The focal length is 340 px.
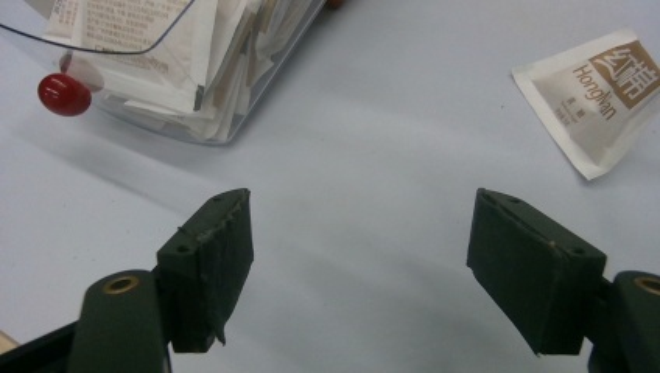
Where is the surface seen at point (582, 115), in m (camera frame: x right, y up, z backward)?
(0.109, 0.030, -0.144)

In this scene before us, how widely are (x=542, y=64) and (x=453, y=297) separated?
126mm

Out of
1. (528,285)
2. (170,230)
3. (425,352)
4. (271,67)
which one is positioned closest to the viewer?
(528,285)

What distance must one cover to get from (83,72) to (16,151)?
6.3cm

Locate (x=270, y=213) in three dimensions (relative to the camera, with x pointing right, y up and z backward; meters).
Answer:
(-0.024, -0.011, -0.139)

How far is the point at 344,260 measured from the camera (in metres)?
0.127

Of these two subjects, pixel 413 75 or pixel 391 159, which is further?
pixel 413 75

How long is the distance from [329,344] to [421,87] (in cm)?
12.6

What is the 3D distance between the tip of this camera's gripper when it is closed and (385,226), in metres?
0.026

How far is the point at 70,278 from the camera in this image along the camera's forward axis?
130 millimetres

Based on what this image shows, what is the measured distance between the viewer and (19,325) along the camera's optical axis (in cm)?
12.3

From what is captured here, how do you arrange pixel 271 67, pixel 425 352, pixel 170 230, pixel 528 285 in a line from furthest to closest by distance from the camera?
pixel 271 67
pixel 170 230
pixel 425 352
pixel 528 285

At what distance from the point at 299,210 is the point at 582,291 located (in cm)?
9.7

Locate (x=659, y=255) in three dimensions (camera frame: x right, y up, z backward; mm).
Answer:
(118, -25, -121)

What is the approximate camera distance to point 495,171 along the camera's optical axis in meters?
0.143

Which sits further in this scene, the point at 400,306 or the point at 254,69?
the point at 254,69

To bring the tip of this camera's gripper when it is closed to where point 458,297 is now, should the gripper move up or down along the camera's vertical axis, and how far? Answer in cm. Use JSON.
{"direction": "down", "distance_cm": 3.2}

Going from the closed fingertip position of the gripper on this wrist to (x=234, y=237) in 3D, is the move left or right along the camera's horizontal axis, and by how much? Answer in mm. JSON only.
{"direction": "left", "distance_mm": 32}

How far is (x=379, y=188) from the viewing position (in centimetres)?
14.2

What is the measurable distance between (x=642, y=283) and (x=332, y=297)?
3.33 inches

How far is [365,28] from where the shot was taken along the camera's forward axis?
7.73 inches

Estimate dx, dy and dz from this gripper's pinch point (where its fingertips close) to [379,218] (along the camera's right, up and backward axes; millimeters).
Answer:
(11, -6, -22)

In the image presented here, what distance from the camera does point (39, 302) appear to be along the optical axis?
12.7 centimetres

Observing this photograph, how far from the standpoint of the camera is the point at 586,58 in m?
0.153

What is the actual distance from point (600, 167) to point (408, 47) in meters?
0.108

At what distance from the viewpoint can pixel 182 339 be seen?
0.069 metres
